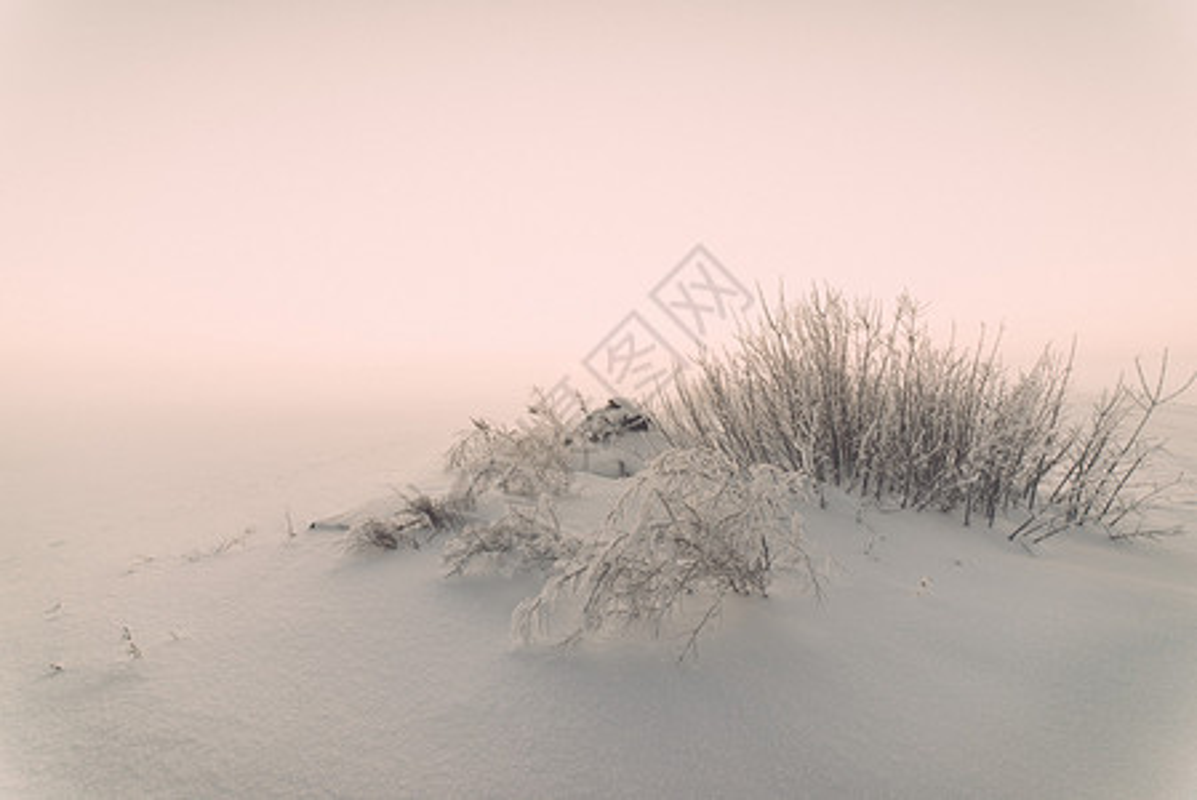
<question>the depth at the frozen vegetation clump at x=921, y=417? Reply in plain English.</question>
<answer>10.8 feet or so.</answer>
